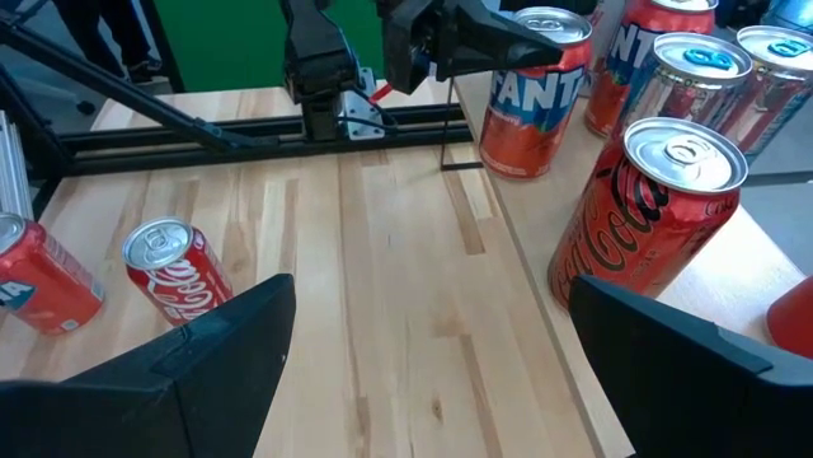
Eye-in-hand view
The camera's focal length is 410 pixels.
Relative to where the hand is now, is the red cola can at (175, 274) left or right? That's left.
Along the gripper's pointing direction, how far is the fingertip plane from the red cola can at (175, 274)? Close to 19.9cm.
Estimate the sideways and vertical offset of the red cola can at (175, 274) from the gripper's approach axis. Move 19.5cm left and 9.8cm down.
